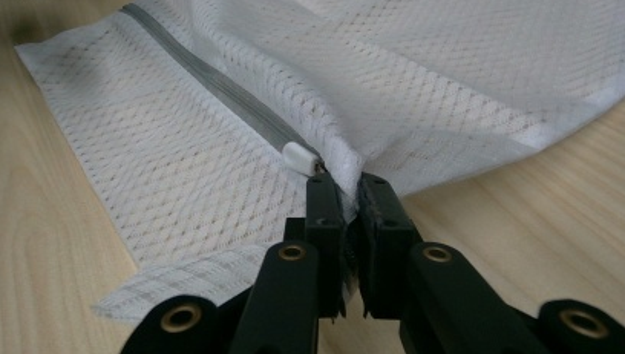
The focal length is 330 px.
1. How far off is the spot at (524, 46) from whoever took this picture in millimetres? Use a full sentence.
The range from the camera to the spot at (524, 46) is 191 mm.
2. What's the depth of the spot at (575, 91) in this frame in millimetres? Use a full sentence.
The z-distance from the camera to the spot at (575, 91) is 168 mm.
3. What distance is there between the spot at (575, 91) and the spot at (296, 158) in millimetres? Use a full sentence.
The actual distance between the spot at (575, 91) and the spot at (296, 158) is close to 149 mm.
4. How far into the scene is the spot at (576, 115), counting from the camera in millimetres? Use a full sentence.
The estimated depth of the spot at (576, 115) from the camera is 156 mm.
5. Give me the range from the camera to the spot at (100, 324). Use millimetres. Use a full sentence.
The spot at (100, 324) lies at roughly 127 mm from the camera.
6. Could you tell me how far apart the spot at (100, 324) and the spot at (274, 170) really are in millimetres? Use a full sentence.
The distance separating the spot at (100, 324) and the spot at (274, 170) is roughly 92 mm.
